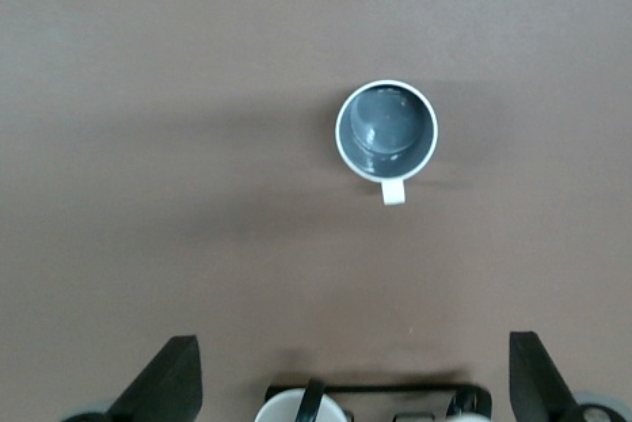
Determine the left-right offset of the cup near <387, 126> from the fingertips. Right 1.1cm
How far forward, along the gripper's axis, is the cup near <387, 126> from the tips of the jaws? Roughly 36.1cm
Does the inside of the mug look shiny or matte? It looks shiny, with light reflecting off the inside.
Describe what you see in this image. A mug with a white rim and handle and a blue-gray inside is seen from above on a plain grayish-brown surface. Soft shadows fall around it. Black gripper parts, along with some white and metallic pieces, show along the bottom edge.
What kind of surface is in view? A plain grayish-brown surface
